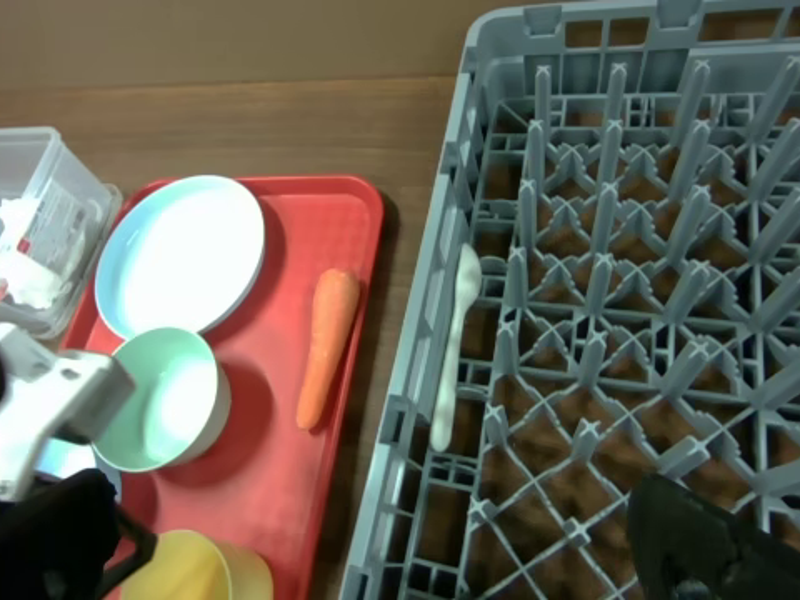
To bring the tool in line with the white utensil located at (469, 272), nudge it right.
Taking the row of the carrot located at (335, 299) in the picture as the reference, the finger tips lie below it.
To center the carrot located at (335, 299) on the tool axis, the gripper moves 29 millimetres left and 109 millimetres down.
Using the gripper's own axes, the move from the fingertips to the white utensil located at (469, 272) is 72 millimetres right, 79 millimetres down and 304 millimetres forward.
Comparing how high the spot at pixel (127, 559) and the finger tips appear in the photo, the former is lower.
